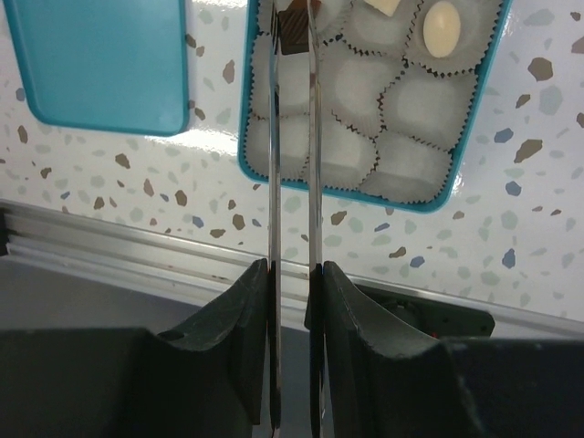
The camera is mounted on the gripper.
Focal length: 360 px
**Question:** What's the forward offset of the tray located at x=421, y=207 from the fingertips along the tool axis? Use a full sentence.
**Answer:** Measured along the approach axis, the fingertips are short of the tray located at x=421, y=207 by 13.3 centimeters.

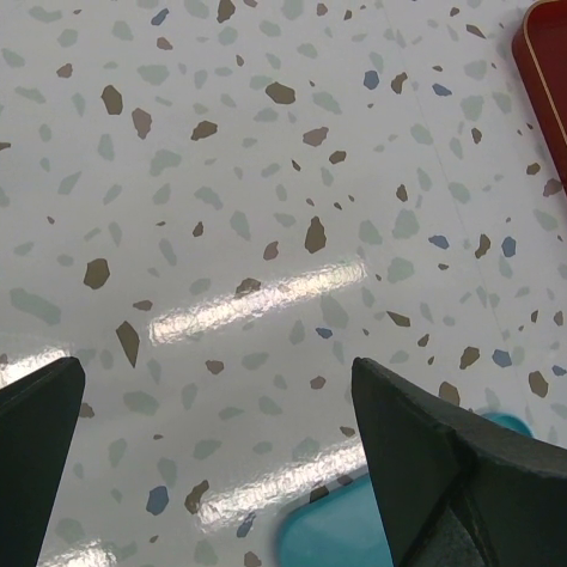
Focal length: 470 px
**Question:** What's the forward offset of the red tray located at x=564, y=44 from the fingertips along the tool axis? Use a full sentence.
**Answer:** Measured along the approach axis, the fingertips are short of the red tray located at x=564, y=44 by 31.5 centimeters.

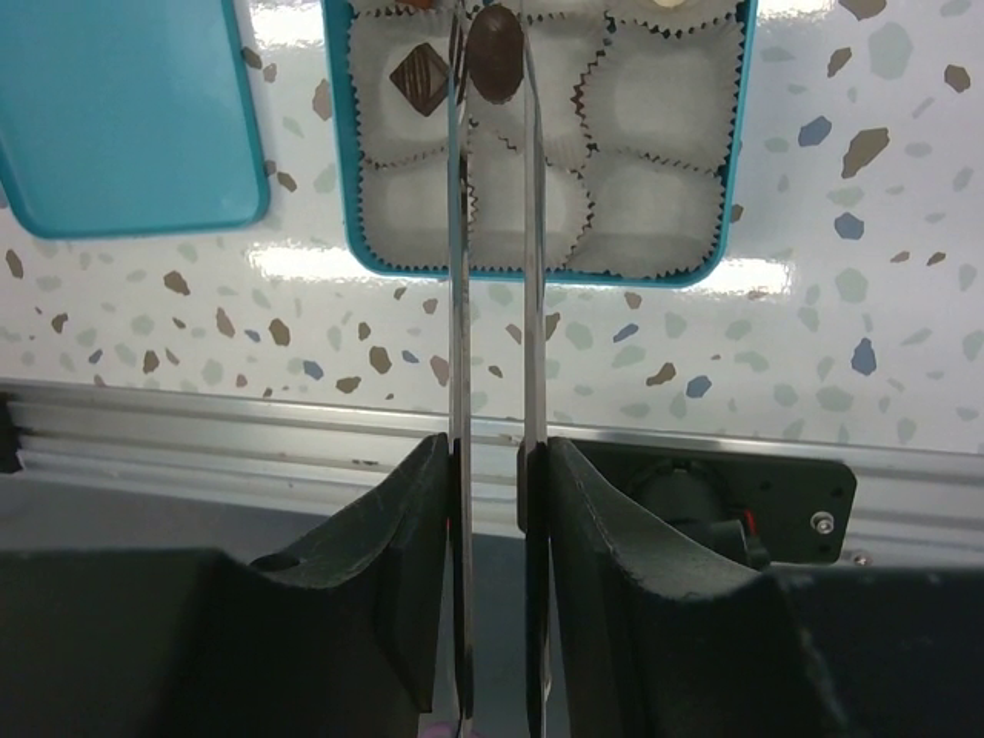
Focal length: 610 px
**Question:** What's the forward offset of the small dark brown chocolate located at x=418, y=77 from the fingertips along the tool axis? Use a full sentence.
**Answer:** Measured along the approach axis, the fingertips are short of the small dark brown chocolate located at x=418, y=77 by 23.6 centimeters.

